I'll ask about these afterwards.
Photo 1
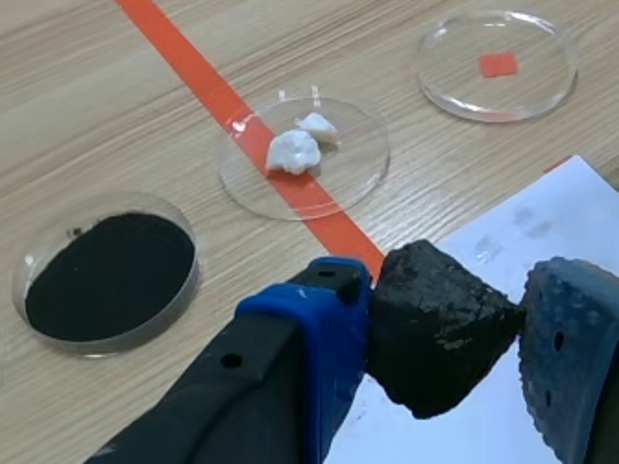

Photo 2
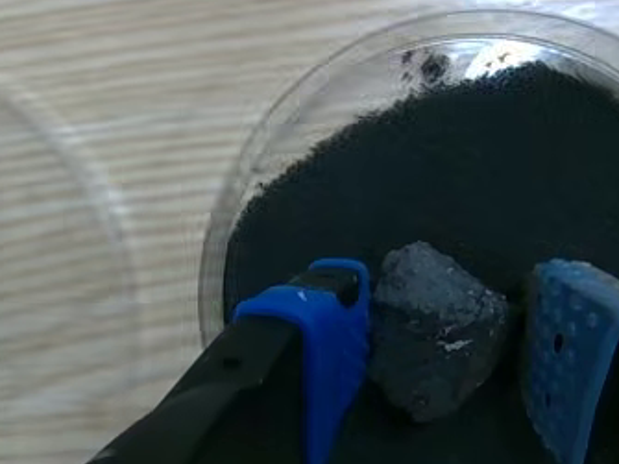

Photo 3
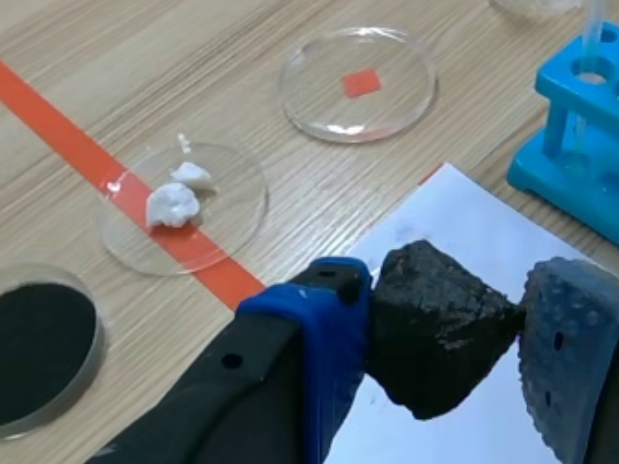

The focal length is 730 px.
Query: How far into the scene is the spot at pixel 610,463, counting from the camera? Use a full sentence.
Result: The spot at pixel 610,463 is at a depth of 10.8 cm.
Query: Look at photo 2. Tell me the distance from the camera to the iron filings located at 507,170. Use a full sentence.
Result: The iron filings located at 507,170 sit 12.8 cm from the camera.
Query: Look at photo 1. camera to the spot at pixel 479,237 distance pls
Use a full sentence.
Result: The z-distance from the camera to the spot at pixel 479,237 is 35.0 cm.
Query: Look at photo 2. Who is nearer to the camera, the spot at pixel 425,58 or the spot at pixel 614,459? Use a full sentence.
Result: Of the spot at pixel 425,58 and the spot at pixel 614,459, the lower depth value goes to the spot at pixel 614,459.
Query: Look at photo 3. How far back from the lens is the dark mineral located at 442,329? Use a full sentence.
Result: The depth of the dark mineral located at 442,329 is 13.2 cm.
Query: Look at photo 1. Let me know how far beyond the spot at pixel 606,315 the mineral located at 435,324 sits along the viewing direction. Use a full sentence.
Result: The depth of the mineral located at 435,324 minus the depth of the spot at pixel 606,315 comes out to 2.6 cm.
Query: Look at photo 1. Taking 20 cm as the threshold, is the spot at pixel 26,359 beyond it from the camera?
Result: Yes.
